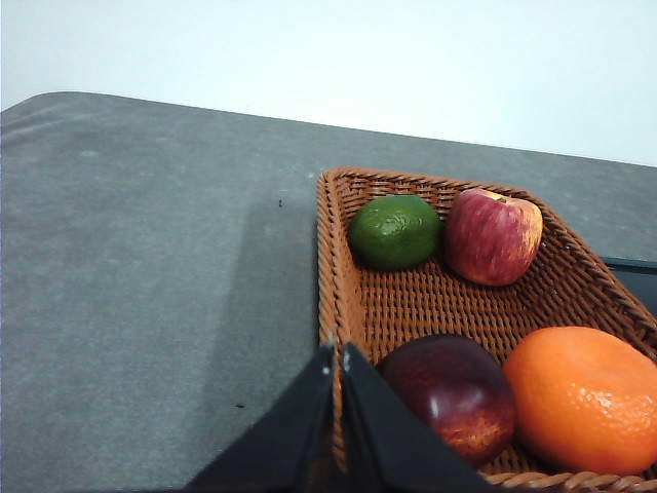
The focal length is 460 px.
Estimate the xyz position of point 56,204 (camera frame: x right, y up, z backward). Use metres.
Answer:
(-0.246, 0.035, -0.406)

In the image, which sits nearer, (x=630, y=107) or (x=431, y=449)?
(x=431, y=449)

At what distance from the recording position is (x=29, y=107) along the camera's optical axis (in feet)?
1.975

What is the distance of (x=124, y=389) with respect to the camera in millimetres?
255

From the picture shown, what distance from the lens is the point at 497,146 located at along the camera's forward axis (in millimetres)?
755

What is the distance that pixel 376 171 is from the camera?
41.1 centimetres

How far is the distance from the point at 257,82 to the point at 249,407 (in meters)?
0.538

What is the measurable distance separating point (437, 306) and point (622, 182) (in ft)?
1.690

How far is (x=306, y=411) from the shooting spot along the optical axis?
0.294ft

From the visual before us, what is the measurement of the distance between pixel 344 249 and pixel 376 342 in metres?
0.066

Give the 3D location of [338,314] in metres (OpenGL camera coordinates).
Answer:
(-0.002, -0.035, -0.233)

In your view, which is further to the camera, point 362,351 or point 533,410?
point 362,351

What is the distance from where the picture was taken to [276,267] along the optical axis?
1.225 ft

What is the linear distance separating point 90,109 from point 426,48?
1.532ft

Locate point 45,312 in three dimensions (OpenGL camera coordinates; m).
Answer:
(-0.186, -0.042, -0.295)

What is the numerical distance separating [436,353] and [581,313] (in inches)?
6.17

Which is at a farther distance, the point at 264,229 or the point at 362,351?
the point at 264,229

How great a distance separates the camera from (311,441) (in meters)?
0.081

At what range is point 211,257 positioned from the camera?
1.225ft

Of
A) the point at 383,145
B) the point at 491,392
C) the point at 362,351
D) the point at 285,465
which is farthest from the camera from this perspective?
the point at 383,145

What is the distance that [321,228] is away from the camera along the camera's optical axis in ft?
1.017

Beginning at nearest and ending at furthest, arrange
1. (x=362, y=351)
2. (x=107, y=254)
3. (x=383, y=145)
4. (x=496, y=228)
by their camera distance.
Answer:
(x=362, y=351) < (x=496, y=228) < (x=107, y=254) < (x=383, y=145)

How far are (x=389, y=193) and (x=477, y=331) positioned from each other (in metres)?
0.145
